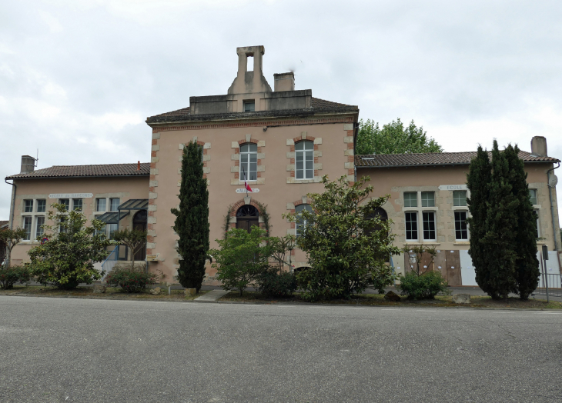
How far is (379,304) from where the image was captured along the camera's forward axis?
12.5m

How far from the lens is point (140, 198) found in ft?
69.4

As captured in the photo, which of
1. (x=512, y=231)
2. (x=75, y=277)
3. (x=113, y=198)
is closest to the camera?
(x=512, y=231)

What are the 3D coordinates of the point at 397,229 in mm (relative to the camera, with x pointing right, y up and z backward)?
(5398, -1301, -19594)

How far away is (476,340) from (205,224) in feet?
35.6

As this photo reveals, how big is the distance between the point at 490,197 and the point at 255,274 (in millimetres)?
7754

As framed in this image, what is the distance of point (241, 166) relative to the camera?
19.3 metres

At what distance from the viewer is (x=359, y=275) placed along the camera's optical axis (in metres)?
13.2

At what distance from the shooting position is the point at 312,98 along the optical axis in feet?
66.5

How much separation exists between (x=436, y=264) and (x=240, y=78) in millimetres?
12420

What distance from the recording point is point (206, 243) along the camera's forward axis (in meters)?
15.5

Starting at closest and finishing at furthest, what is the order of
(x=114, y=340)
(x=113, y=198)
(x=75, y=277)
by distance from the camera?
1. (x=114, y=340)
2. (x=75, y=277)
3. (x=113, y=198)

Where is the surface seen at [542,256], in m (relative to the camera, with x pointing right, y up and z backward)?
(8.49, -1.79, -13.75)

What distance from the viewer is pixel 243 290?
627 inches

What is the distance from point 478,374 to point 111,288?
48.0 ft

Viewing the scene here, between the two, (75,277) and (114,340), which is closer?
(114,340)

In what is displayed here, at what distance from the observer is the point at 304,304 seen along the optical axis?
12414mm

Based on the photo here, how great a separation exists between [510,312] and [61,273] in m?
14.2

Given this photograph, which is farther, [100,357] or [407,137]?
[407,137]

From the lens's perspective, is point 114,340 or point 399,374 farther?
point 114,340

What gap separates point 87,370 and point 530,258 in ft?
40.6

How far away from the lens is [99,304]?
10.9 meters

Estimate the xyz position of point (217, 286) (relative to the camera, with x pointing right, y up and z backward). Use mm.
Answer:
(-2658, -3560, -17719)
